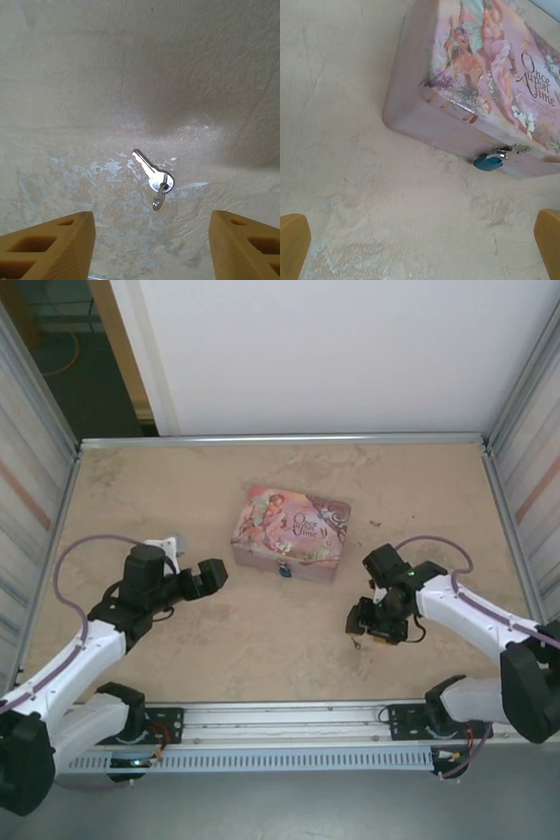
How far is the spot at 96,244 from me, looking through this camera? About 18.4 cm
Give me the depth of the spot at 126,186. About 13.9 cm
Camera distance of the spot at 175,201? About 13.2 cm
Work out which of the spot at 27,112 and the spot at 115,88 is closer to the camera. The spot at 115,88
